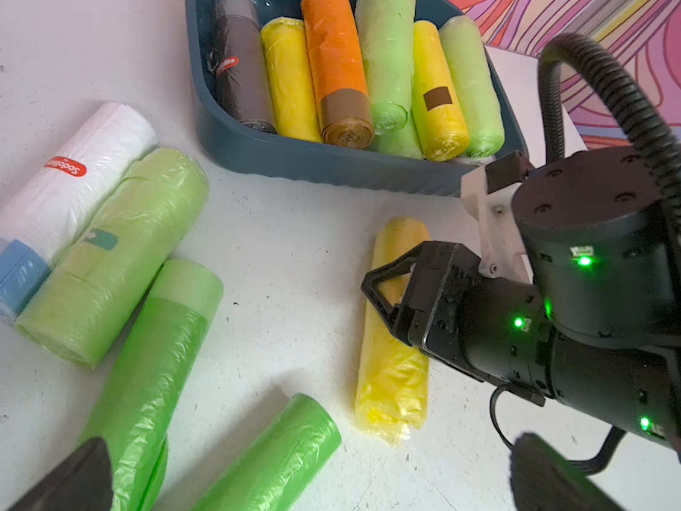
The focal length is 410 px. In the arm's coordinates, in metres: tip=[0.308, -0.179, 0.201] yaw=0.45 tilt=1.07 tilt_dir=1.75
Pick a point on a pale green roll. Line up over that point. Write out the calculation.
Pale green roll: at (386, 3)
Where the gripper would land: (170, 480)
Gap right in the picture ≈ 0.125 m
Gap up in the picture ≈ 0.375 m
Picture right, in the arm's axes = (cos(yaw), sin(yaw)) = (cos(0.45), sin(0.45)) = (0.900, 0.435)
Picture up, in the arm's axes = (-sin(yaw), cos(yaw)) = (-0.435, 0.900)
Move = gap right × picture right + gap up × picture up = 0.125 × (0.900, 0.435) + 0.375 × (-0.435, 0.900) = (-0.051, 0.392) m
New position = tip + move = (0.308, -0.179) + (-0.051, 0.392) = (0.257, 0.213) m
Distance to move = √((-0.051)² + 0.392²) = 0.395 m
Lined up to begin with (within 0.02 m)? 0.395 ≥ 0.02, so no
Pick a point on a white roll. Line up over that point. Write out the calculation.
White roll: at (9, 257)
Where the gripper would land: (170, 480)
Gap right in the picture ≈ -0.106 m
Gap up in the picture ≈ 0.095 m
Picture right, in the arm's axes = (cos(yaw), sin(yaw)) = (cos(0.45), sin(0.45)) = (0.900, 0.435)
Picture up, in the arm's axes = (-sin(yaw), cos(yaw)) = (-0.435, 0.900)
Move = gap right × picture right + gap up × picture up = -0.106 × (0.900, 0.435) + 0.095 × (-0.435, 0.900) = (-0.137, 0.039) m
New position = tip + move = (0.308, -0.179) + (-0.137, 0.039) = (0.171, -0.140) m
Distance to move = √((-0.137)² + 0.039²) = 0.142 m
Lined up to begin with (within 0.02 m)? 0.142 ≥ 0.02, so no
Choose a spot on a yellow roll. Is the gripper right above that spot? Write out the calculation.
Yellow roll: at (443, 131)
Where the gripper would land: (170, 480)
Gap right in the picture ≈ 0.186 m
Gap up in the picture ≈ 0.259 m
Picture right, in the arm's axes = (cos(yaw), sin(yaw)) = (cos(0.45), sin(0.45)) = (0.900, 0.435)
Picture up, in the arm's axes = (-sin(yaw), cos(yaw)) = (-0.435, 0.900)
Move = gap right × picture right + gap up × picture up = 0.186 × (0.900, 0.435) + 0.259 × (-0.435, 0.900) = (0.055, 0.314) m
New position = tip + move = (0.308, -0.179) + (0.055, 0.314) = (0.363, 0.135) m
Distance to move = √(0.055² + 0.314²) = 0.319 m
Lined up (within 0.02 m)? 0.319 ≥ 0.02, so no
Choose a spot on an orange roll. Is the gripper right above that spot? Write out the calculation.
Orange roll: at (330, 26)
Where the gripper would land: (170, 480)
Gap right in the picture ≈ 0.072 m
Gap up in the picture ≈ 0.332 m
Picture right, in the arm's axes = (cos(yaw), sin(yaw)) = (cos(0.45), sin(0.45)) = (0.900, 0.435)
Picture up, in the arm's axes = (-sin(yaw), cos(yaw)) = (-0.435, 0.900)
Move = gap right × picture right + gap up × picture up = 0.072 × (0.900, 0.435) + 0.332 × (-0.435, 0.900) = (-0.080, 0.330) m
New position = tip + move = (0.308, -0.179) + (-0.080, 0.330) = (0.228, 0.151) m
Distance to move = √((-0.080)² + 0.330²) = 0.340 m
Lined up (within 0.02 m)? 0.340 ≥ 0.02, so no
